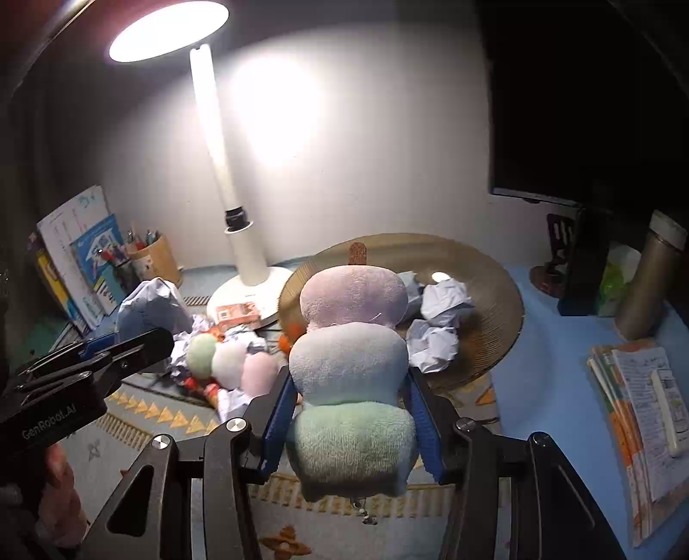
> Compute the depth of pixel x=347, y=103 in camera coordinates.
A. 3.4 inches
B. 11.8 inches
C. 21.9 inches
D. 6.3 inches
B
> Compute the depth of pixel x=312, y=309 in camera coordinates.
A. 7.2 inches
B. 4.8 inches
B
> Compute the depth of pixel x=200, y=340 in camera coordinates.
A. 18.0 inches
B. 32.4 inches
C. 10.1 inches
C
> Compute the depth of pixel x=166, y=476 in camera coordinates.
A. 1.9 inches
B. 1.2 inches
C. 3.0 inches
A
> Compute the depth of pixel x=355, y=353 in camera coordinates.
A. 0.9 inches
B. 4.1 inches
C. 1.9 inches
B
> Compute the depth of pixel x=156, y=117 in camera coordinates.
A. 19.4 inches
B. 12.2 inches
B
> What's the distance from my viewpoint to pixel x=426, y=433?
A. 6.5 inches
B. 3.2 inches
B
